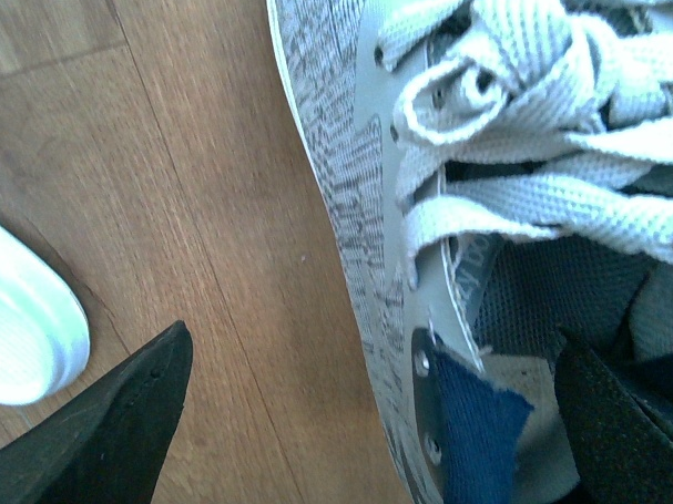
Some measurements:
To center the sneaker at <489, 119> on the gripper's axis, what sideways and vertical motion is required? Report lengths in inches. Number only. Use signs: + is right and up.
(+0.5, +2.1)
